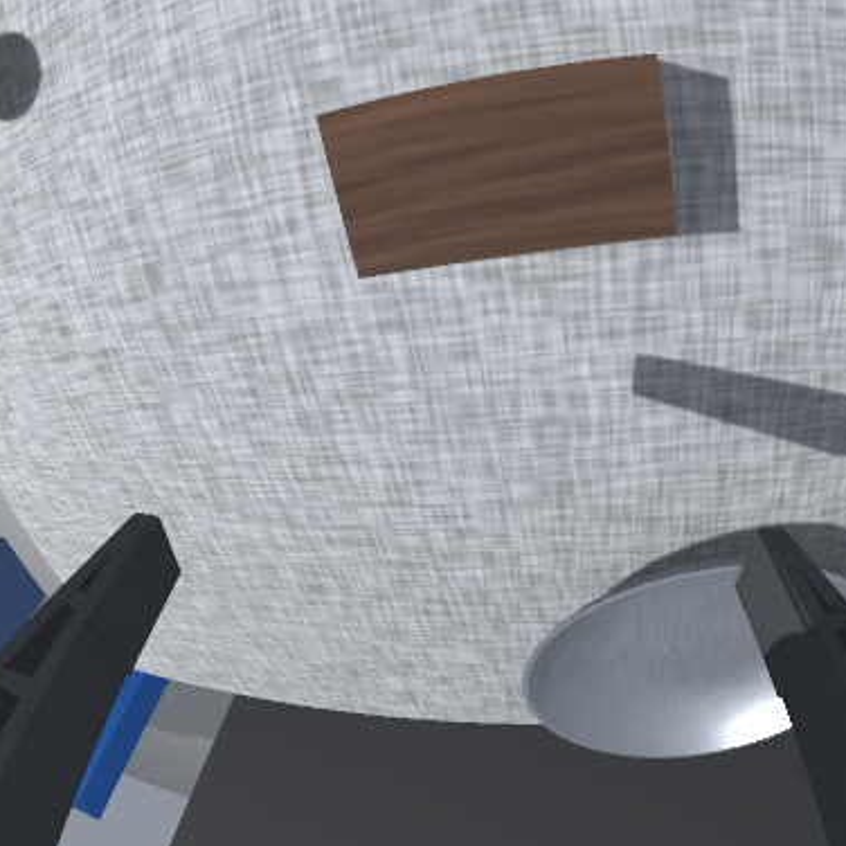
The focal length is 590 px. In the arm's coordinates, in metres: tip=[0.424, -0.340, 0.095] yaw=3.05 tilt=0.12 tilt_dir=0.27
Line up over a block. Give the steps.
Block: at (502, 165)
Where the gripper would land: (510, 303)
Offset right in the picture ≈ -0.001 m
Offset up in the picture ≈ 0.052 m
Picture right, in the arm's axes = (cos(yaw), sin(yaw)) = (cos(3.05), sin(3.05)) = (-0.996, 0.091)
Picture up, in the arm's axes = (-sin(yaw), cos(yaw)) = (-0.091, -0.996)
Move = offset right × picture right + offset up × picture up = -0.001 × (-0.996, 0.091) + 0.052 × (-0.091, -0.996) = (-0.004, -0.052) m
Target = tip + move = (0.424, -0.340) + (-0.004, -0.052) = (0.420, -0.392) m
Distance to move = √((-0.004)² + (-0.052)²) = 0.052 m
Already lined up (within 0.02 m)? 0.052 ≥ 0.02, so no
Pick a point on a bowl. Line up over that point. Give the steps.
Bowl: at (664, 667)
Where the gripper would land: (510, 303)
Offset right in the picture ≈ 0.095 m
Offset up in the picture ≈ -0.203 m
Picture right, in the arm's axes = (cos(yaw), sin(yaw)) = (cos(3.05), sin(3.05)) = (-0.996, 0.091)
Picture up, in the arm's axes = (-sin(yaw), cos(yaw)) = (-0.091, -0.996)
Move = offset right × picture right + offset up × picture up = 0.095 × (-0.996, 0.091) + (-0.203) × (-0.091, -0.996) = (-0.076, 0.211) m
Target = tip + move = (0.424, -0.340) + (-0.076, 0.211) = (0.348, -0.129) m
Distance to move = √((-0.076)² + 0.211²) = 0.224 m
Already lined up (within 0.02 m)? 0.224 ≥ 0.02, so no
